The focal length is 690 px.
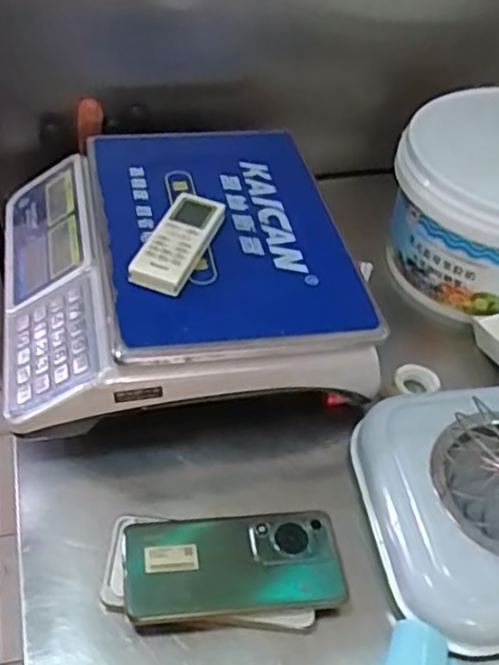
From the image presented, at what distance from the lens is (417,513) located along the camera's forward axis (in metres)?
0.567

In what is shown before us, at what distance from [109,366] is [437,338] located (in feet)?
1.278

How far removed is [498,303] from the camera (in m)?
0.718

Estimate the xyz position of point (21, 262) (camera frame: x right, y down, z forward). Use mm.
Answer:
(-232, -71, 684)

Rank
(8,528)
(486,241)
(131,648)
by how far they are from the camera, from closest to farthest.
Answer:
(131,648) → (486,241) → (8,528)

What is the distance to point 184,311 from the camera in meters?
0.568

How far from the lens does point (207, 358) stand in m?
0.550

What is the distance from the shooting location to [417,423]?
0.595m

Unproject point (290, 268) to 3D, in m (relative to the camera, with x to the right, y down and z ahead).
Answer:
(0.036, -0.057, 0.622)

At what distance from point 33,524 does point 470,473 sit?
361 millimetres

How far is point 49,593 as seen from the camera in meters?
0.516

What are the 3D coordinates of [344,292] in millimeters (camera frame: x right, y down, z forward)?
(81, -34, 602)

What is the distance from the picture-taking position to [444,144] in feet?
2.331

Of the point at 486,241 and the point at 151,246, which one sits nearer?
the point at 151,246

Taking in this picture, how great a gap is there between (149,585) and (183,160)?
1.398ft

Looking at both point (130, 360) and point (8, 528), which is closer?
point (130, 360)

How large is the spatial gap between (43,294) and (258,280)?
200 mm

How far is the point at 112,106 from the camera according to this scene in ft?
2.538

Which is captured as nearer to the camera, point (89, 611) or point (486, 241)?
point (89, 611)

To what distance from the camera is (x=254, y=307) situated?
582 millimetres

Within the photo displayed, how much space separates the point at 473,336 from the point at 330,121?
405 millimetres

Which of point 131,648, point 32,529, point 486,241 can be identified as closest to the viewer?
point 131,648

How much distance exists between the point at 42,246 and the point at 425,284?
401 mm
